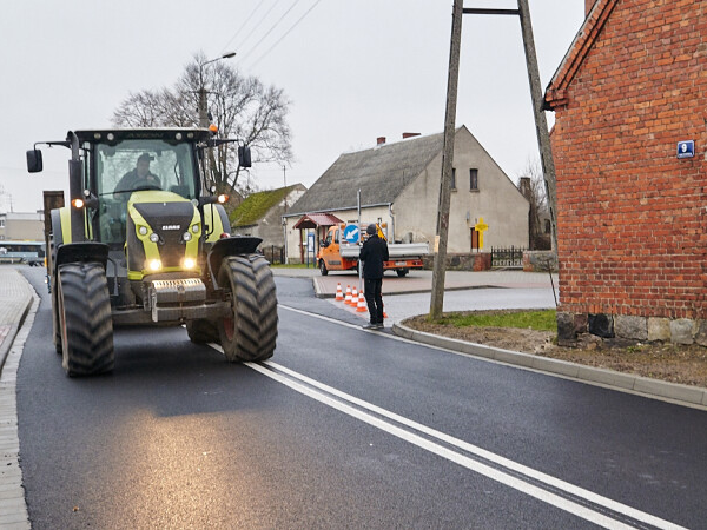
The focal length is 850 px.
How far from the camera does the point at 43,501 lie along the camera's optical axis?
16.9 feet

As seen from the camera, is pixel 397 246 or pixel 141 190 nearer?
pixel 141 190

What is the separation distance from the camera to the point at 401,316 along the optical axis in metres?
17.0

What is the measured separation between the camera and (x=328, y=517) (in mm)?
4615

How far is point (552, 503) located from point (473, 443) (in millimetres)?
1483

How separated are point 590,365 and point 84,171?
6.66 metres

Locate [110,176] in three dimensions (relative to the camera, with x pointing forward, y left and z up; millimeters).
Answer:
(11019, 3070, 1127)

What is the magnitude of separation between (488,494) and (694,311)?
5802 millimetres

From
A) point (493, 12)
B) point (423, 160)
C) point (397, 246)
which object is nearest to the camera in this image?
point (493, 12)

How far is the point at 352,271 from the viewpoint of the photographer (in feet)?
119

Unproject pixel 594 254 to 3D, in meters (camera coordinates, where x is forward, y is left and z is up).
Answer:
(10.73, -3.09, 0.13)

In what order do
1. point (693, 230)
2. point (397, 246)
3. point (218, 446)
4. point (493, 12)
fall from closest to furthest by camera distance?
1. point (218, 446)
2. point (693, 230)
3. point (493, 12)
4. point (397, 246)

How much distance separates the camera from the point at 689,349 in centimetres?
979

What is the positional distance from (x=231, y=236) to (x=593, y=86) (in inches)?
195

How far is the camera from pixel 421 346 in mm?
12437

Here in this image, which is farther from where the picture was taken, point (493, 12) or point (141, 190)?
point (493, 12)

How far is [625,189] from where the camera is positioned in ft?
33.8

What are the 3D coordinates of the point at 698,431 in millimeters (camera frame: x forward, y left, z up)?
(6512, -2708, -1312)

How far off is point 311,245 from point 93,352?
1703 inches

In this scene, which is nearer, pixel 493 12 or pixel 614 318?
pixel 614 318

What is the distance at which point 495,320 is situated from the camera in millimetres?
14612

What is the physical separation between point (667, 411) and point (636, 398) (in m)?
0.66

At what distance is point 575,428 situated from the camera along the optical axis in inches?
263
